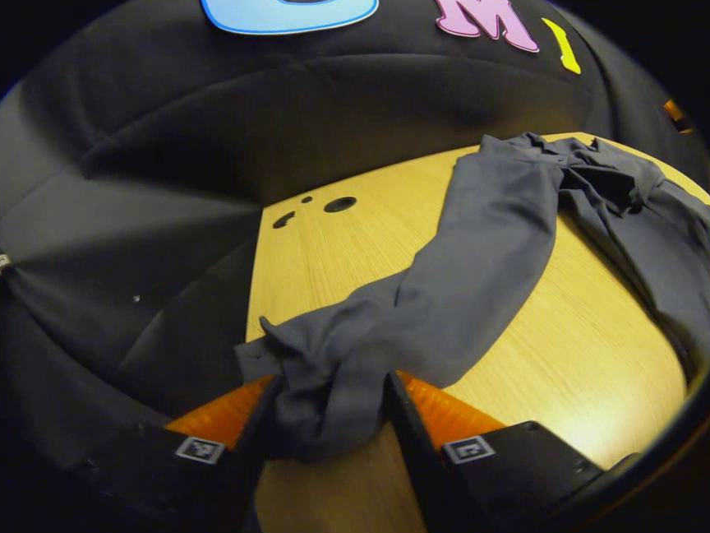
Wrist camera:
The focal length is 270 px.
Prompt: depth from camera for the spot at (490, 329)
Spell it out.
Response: six inches

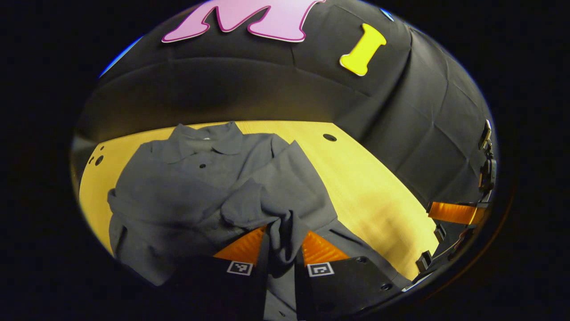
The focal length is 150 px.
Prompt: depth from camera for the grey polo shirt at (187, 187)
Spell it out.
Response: eight inches

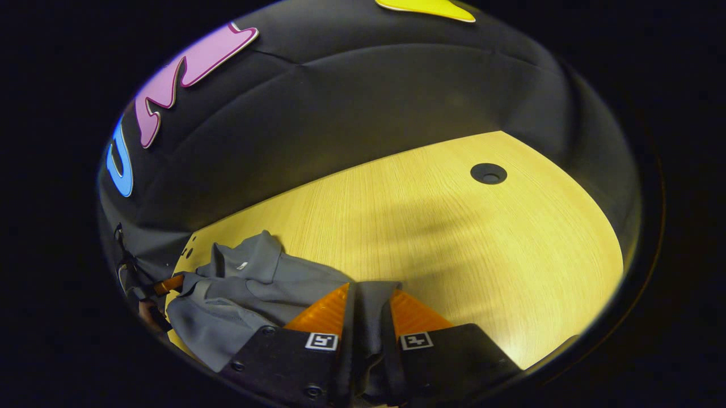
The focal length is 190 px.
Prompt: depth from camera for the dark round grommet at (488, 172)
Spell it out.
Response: eight inches

